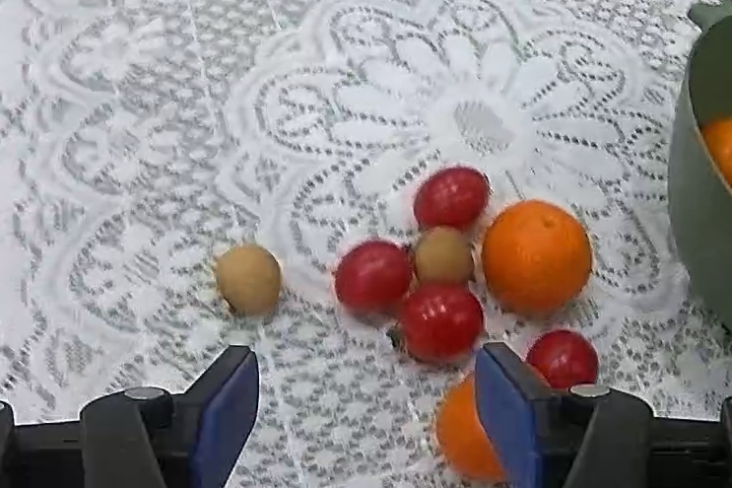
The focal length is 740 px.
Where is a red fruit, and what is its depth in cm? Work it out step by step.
Pixel: (374, 273)
Edges: (334, 277), (413, 277)
Apparent size = 413 - 334 = 79 px
True size ≈ 3.1 cm
Depth = focal length · true size / apparent size = 740 · 3.1 / 79 = 29.0 cm
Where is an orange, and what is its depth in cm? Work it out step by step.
Pixel: (534, 245)
Edges: (495, 298), (575, 218)
Apparent size = √((575 - 495)² + (298 - 218)²) = 113 px
True size ≈ 4.6 cm
Depth = focal length · true size / apparent size = 740 · 4.6 / 113 = 30.1 cm
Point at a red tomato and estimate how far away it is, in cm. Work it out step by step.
Pixel: (451, 197)
Edges: (415, 196), (489, 198)
Apparent size = √((489 - 415)² + (198 - 196)²) = 74 px
True size ≈ 3.2 cm
Depth = focal length · true size / apparent size = 740 · 3.2 / 74 = 32.0 cm
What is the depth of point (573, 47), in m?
0.421
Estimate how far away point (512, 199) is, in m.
0.340
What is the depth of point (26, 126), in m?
0.346
